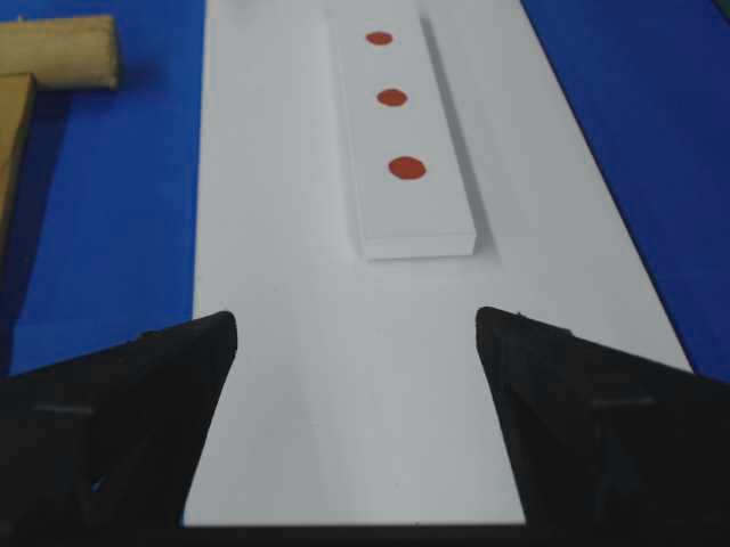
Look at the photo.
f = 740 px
Prompt: At what distance from the camera does pixel (680,278) appear, in millimetres? Tell me briefly.
Response: Around 370 millimeters.

Prompt: At what distance from the camera does pixel (62,98) appear, in millimetres? Tell me briefly.
Response: Around 456 millimeters.

Prompt: At what distance from the camera does pixel (435,459) appear, in millimetres? Tell me briefly.
Response: Around 302 millimeters.

Prompt: At what distance from the camera does pixel (226,334) appear, in millimetres? Tell me briefly.
Response: Around 154 millimeters.

